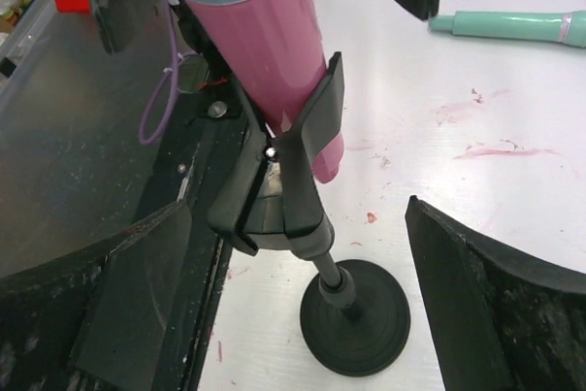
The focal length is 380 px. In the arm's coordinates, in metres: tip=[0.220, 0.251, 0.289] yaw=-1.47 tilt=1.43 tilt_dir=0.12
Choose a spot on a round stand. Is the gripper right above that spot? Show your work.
Round stand: at (359, 346)
Going straight down, the gripper lands at: (297, 210)
Error right in the picture ≈ 0.004 m
Error up in the picture ≈ -0.021 m
Picture right, in the arm's axes = (cos(yaw), sin(yaw)) = (cos(-1.47), sin(-1.47)) = (0.101, -0.995)
Picture up, in the arm's axes = (-sin(yaw), cos(yaw)) = (0.995, 0.101)
Move = error right × picture right + error up × picture up = 0.004 × (0.101, -0.995) + (-0.021) × (0.995, 0.101) = (-0.020, -0.006) m
Target = tip + move = (0.220, 0.251) + (-0.020, -0.006) = (0.200, 0.245) m
Length of the move = √((-0.020)² + (-0.006)²) = 0.021 m
Lined up (within 0.02 m)? 0.021 ≥ 0.02, so no
